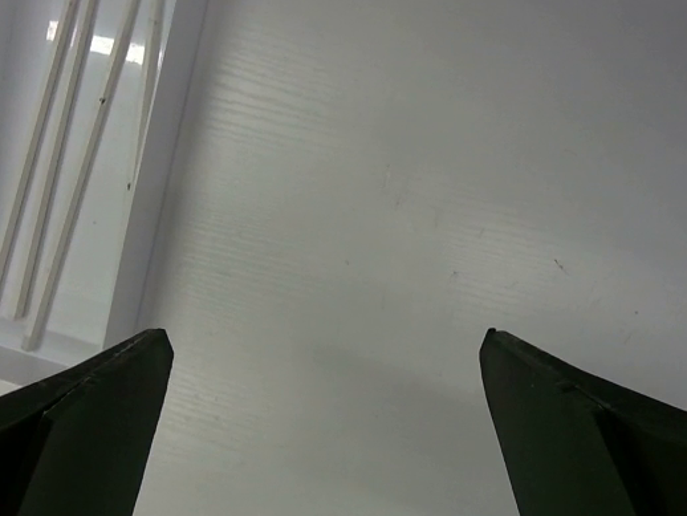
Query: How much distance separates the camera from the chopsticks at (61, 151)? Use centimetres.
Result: Approx. 27.8 cm.
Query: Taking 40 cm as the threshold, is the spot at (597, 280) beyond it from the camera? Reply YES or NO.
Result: NO.
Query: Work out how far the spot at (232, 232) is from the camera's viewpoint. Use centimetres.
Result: Approx. 27.9 cm.
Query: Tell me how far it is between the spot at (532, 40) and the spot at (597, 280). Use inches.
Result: Approx. 4.9 in.
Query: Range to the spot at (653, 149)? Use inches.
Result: Approx. 10.3 in.
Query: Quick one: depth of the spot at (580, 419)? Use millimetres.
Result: Approx. 91 mm.
